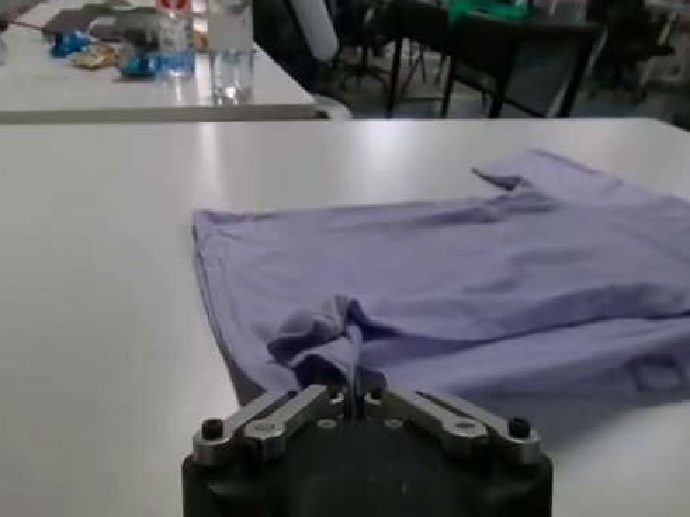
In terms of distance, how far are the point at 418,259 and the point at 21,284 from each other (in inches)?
11.79

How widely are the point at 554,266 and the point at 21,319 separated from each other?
40.0 centimetres

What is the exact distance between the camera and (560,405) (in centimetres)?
28.7

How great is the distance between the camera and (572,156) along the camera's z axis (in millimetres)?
637

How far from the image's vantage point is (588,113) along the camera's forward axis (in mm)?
3957

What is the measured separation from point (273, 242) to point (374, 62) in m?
4.221

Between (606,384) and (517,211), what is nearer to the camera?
(606,384)

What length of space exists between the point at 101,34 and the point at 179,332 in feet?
3.340

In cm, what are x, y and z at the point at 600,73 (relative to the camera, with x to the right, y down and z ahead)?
(252.1, -182.3, 470.1)

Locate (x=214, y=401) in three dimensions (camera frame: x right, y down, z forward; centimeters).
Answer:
(-7.4, 8.1, 25.7)

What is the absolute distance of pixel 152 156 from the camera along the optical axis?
51.7cm

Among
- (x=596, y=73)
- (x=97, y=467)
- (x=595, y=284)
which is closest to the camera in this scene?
(x=97, y=467)

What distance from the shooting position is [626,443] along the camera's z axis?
261 millimetres

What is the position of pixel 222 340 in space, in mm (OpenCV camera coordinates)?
(-77, 52, 288)

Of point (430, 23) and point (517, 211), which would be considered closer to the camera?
point (517, 211)

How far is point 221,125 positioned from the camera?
61.5cm

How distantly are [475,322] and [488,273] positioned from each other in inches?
2.84

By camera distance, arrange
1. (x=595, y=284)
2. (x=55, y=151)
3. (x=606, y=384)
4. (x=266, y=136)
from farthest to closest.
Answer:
(x=266, y=136), (x=55, y=151), (x=595, y=284), (x=606, y=384)

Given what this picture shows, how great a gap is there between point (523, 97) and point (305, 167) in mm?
2597

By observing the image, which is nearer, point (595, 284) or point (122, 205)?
point (595, 284)

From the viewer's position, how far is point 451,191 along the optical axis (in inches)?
20.17

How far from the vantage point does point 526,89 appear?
2.719m

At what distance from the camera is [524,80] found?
8.837 feet
